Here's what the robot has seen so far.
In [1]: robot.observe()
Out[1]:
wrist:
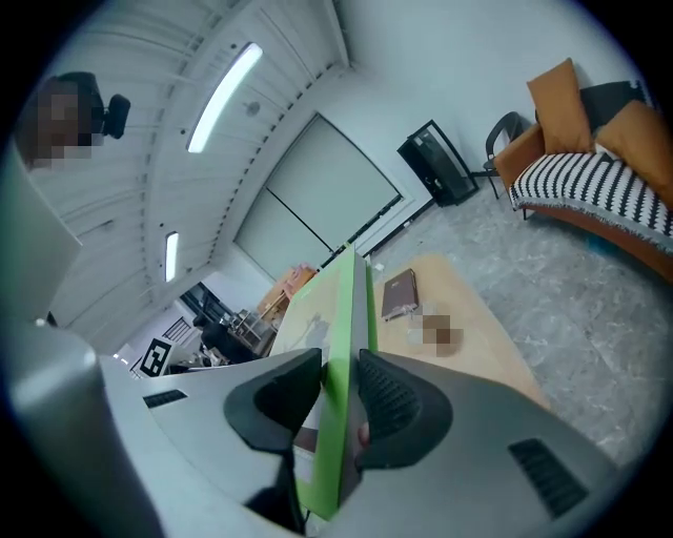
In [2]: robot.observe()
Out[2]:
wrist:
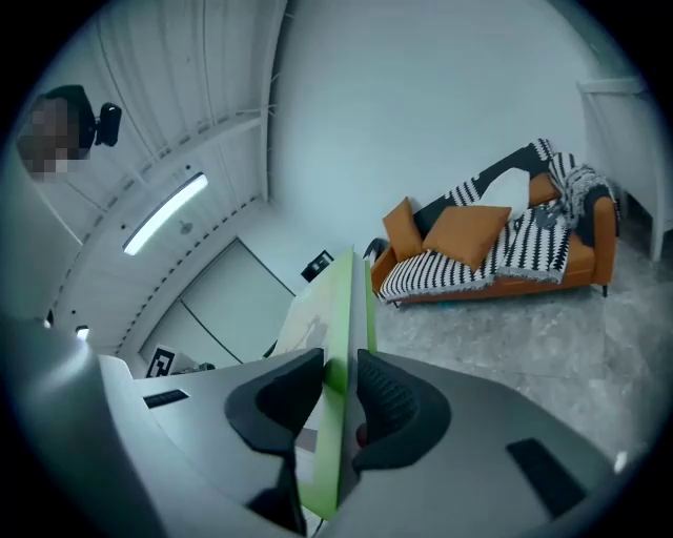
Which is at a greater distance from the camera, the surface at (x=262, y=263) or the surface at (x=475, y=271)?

The surface at (x=262, y=263) is further away.

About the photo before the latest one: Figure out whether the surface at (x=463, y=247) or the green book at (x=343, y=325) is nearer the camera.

The green book at (x=343, y=325) is closer.

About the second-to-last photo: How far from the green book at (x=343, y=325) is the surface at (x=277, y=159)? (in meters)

About 3.8 metres apart.

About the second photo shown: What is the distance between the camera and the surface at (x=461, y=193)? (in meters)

It's 1.0 metres away.

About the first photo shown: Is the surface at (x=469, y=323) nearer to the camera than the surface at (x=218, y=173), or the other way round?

Going with the surface at (x=469, y=323).

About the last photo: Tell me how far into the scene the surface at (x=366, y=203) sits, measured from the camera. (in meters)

The surface at (x=366, y=203) sits about 1.9 metres away.

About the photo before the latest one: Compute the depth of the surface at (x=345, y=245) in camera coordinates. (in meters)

I'd estimate 3.4 metres.

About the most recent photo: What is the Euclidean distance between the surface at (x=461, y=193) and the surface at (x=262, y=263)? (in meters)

Looks like 3.6 metres.

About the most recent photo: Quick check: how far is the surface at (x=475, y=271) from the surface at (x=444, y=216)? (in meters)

My estimate is 0.6 metres.

